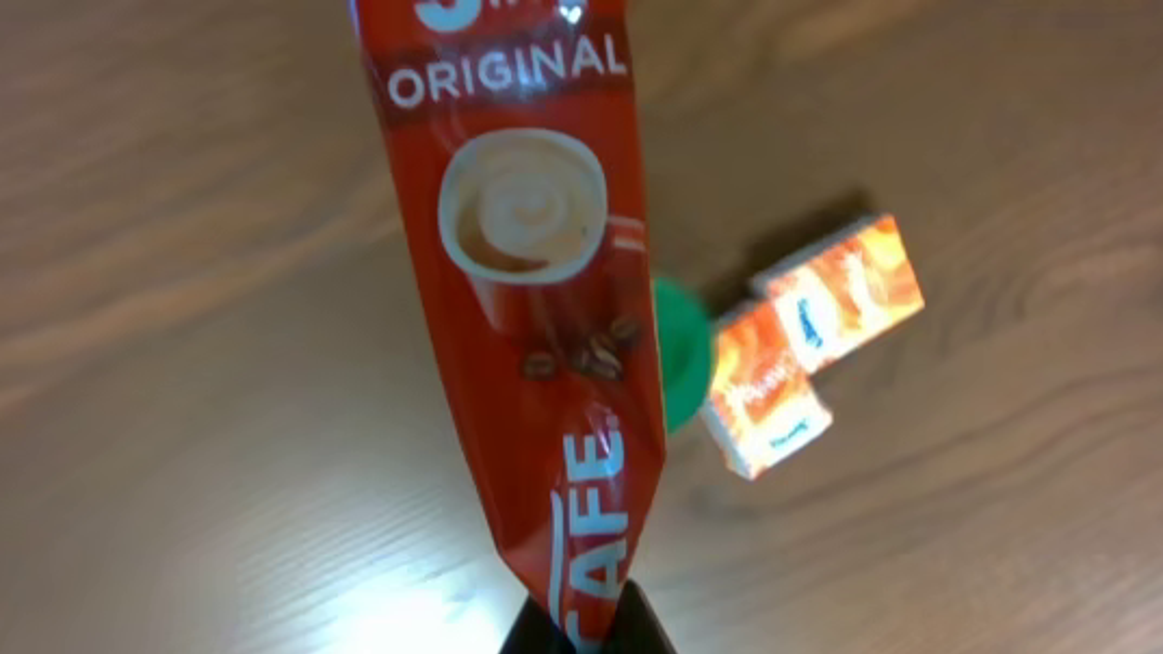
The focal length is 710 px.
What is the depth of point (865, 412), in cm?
37.7
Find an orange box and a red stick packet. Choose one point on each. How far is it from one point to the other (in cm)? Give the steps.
Orange box: pixel (765, 414), depth ≈ 33.4 cm
Red stick packet: pixel (501, 74), depth ≈ 6.8 cm
Difference across the image ≈ 10.7 cm
Depth difference = 33.4 - 6.8 = 26.6 cm
Distance = sqrt(difference across the image^2 + depth difference^2) = sqrt(10.7^2 + 26.6^2) = 28.7 cm
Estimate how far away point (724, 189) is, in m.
0.347
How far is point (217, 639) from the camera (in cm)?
33.2
